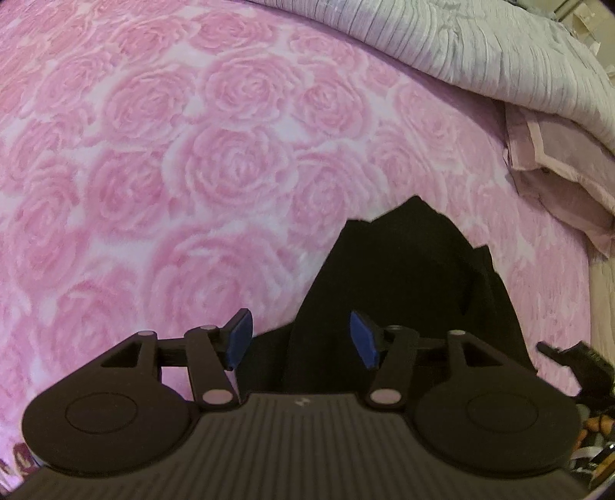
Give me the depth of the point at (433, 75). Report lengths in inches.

about 15.6 inches

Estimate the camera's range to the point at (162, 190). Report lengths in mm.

about 254 millimetres

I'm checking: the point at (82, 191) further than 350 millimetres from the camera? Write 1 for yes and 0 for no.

0

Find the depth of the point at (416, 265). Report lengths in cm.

about 23.4 centimetres

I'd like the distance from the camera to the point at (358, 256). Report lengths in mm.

about 222 millimetres

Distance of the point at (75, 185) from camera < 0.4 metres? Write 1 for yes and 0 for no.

1

